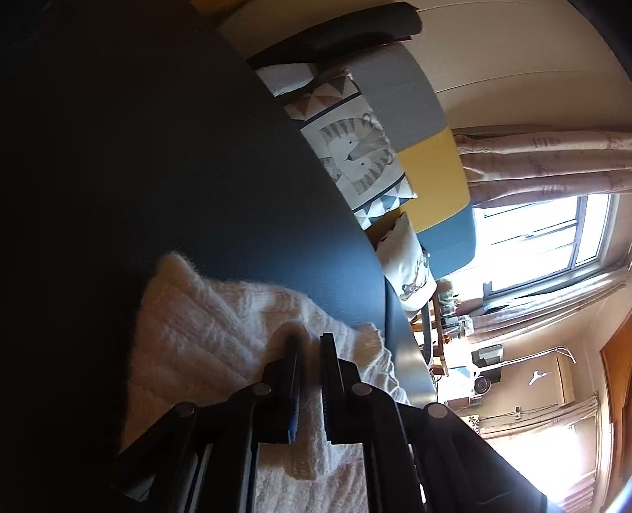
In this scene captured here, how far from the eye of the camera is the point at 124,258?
0.323ft

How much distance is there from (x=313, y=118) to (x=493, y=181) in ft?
3.047

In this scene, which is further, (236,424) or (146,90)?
(146,90)

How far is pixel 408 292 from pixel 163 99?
1079 millimetres

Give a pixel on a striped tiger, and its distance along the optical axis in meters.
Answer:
[353,149], 0.711 meters

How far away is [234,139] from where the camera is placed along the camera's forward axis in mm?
204

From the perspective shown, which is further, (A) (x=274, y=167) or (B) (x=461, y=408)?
(B) (x=461, y=408)

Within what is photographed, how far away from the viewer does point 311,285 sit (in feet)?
0.797

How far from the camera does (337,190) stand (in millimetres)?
388

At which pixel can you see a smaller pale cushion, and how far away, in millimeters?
(410, 266), 971 millimeters

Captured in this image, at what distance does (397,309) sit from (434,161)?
669 millimetres

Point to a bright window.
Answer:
[543, 242]

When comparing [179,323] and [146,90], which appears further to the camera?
[146,90]

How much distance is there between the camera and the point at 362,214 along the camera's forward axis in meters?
0.833

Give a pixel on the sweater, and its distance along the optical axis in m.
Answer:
(204, 335), 0.100 m

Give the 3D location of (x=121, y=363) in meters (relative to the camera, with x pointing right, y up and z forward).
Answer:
(-0.090, -0.048, 0.080)

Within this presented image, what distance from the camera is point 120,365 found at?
79 millimetres

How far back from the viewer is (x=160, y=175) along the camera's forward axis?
130 millimetres

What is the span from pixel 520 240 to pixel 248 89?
1828mm

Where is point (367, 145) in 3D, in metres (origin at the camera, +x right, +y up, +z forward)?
(0.163, 0.352, 0.718)

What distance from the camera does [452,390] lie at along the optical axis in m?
1.973
